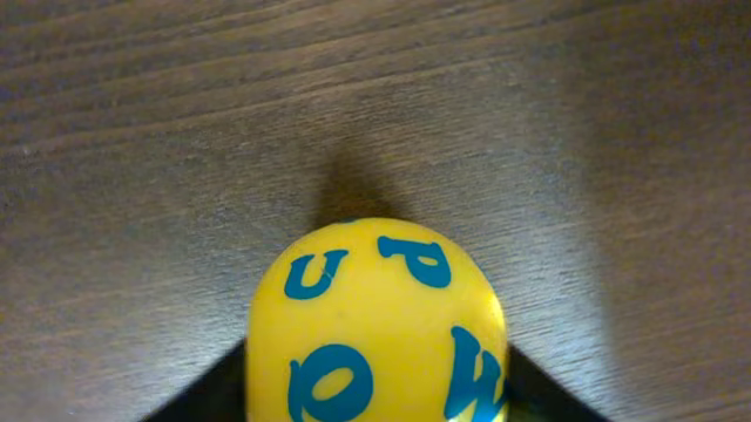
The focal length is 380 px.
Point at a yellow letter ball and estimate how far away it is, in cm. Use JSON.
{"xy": [377, 335], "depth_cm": 6.4}
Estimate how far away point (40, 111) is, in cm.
11.1
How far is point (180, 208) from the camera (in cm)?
11.8
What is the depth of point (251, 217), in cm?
11.9
